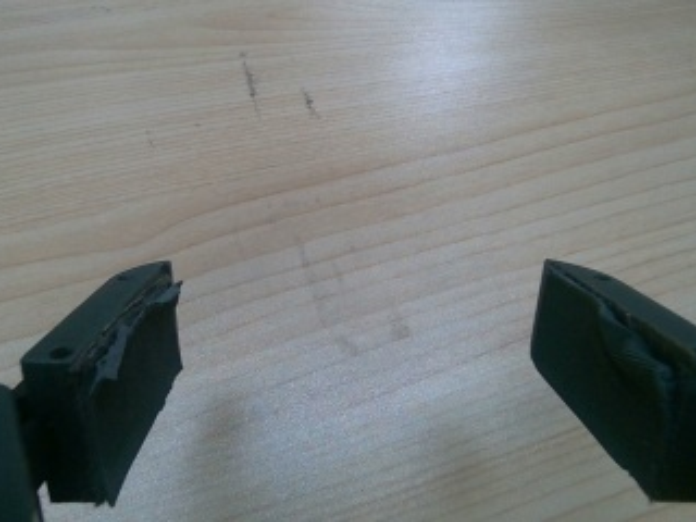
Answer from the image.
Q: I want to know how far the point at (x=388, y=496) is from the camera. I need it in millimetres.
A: 116 mm.
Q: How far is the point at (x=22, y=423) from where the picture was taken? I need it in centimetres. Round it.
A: 6 cm.
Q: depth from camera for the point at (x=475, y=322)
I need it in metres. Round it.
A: 0.14 m.
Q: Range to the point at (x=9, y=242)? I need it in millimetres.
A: 141 mm.
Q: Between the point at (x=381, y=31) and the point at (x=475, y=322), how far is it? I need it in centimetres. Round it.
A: 15 cm.
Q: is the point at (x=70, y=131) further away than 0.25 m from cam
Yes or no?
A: No.
